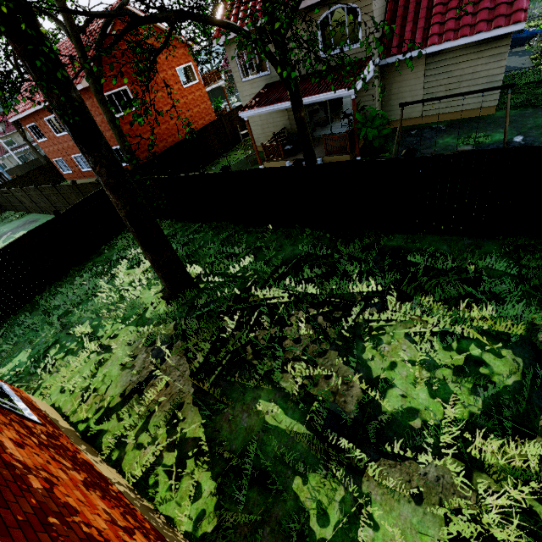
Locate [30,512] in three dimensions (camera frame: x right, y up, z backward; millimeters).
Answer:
(-2090, -2105, -2359)

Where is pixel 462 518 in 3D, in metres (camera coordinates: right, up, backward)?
(2.58, -3.33, -3.65)

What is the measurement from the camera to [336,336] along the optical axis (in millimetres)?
6320

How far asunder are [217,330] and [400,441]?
4908 mm

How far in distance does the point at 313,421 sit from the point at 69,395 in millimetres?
6675

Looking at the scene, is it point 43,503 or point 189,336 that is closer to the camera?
point 43,503

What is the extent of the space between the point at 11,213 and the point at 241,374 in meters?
32.9

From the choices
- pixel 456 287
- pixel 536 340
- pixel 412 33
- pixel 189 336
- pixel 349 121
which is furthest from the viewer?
pixel 349 121

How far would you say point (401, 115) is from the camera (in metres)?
9.99

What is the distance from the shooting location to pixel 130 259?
40.0 ft

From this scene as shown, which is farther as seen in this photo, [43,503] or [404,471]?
[404,471]

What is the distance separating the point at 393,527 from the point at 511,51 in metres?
30.1

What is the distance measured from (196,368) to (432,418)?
511cm

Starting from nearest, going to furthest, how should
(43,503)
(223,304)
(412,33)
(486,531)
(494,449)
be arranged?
1. (43,503)
2. (486,531)
3. (494,449)
4. (223,304)
5. (412,33)

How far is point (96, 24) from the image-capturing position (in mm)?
18078

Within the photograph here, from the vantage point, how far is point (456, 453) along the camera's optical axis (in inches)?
166

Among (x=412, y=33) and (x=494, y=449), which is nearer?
(x=494, y=449)

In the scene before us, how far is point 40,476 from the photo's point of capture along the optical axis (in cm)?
311

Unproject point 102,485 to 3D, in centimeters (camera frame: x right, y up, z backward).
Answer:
(-259, -330, -417)

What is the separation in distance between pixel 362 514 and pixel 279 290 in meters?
5.11

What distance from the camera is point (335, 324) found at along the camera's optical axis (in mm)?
6566

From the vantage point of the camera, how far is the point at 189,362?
6.99 meters

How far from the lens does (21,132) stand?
35.4 m
